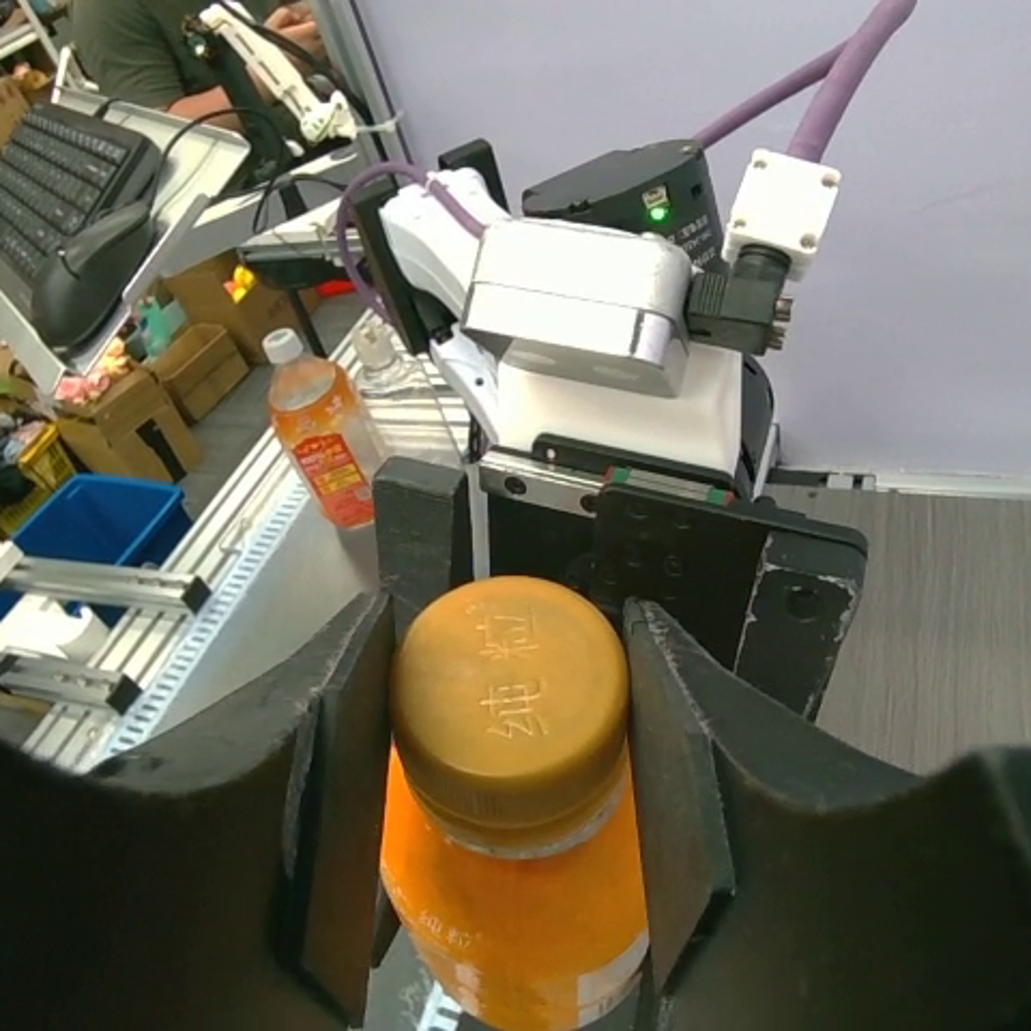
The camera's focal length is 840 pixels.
> Splitting the picture with one vertical line so the bottle located at x=321, y=419 and the orange cap located at x=512, y=671 land on different sides, which side gets the orange cap located at x=512, y=671: left or right?
right
> Which side of the orange cap located at x=512, y=671, left or right as the camera sees it, would you poke so that it slides farther from the bottle located at x=321, y=419?
left
> Starting at the camera, which would the arm touch after the shorter straight move, the bottle located at x=321, y=419 or the orange cap located at x=512, y=671?
the orange cap
> Which image direction, left or right, takes a centred tool away from the white cap located at x=282, y=344?
right
> With depth measured from the camera, does `depth(the orange cap located at x=512, y=671) > depth(the bottle located at x=321, y=419)` hold?
no
